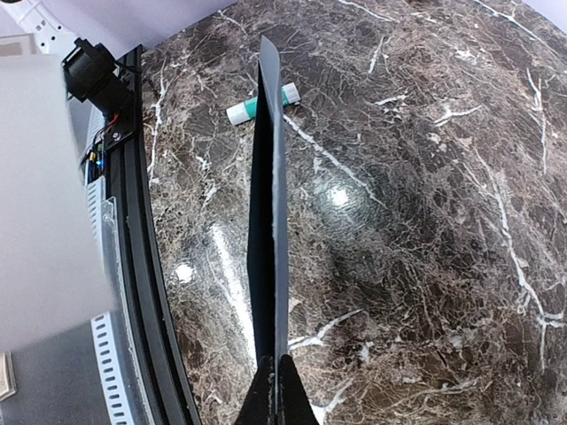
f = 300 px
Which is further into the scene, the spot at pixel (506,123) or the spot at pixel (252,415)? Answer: the spot at pixel (506,123)
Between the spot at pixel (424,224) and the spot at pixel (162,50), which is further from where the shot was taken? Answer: the spot at pixel (162,50)
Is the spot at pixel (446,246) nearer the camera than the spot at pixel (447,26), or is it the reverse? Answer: the spot at pixel (446,246)
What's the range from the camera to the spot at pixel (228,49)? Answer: 45.0 centimetres
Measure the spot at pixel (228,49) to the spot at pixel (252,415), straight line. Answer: 50.9 centimetres
